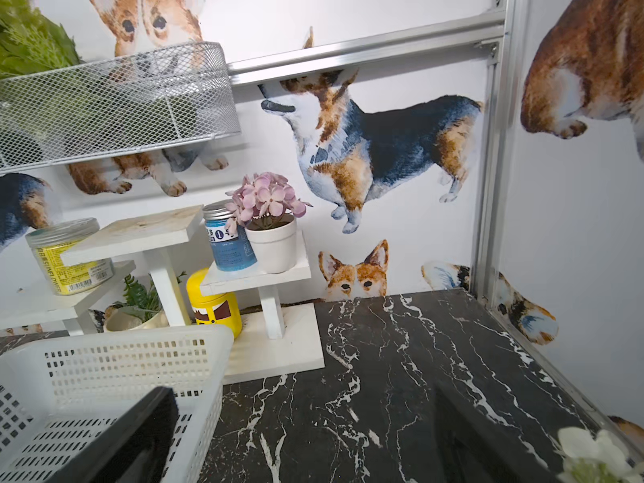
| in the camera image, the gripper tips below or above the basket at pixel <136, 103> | below |
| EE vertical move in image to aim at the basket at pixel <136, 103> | up |
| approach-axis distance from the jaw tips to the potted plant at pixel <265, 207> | 248 mm |
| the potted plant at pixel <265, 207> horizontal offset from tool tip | left: 49 mm |
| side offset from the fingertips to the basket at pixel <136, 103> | left: 243 mm |
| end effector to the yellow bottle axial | 287 mm |
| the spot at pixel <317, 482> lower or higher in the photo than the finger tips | lower |
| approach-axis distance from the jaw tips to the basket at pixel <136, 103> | 367 mm |
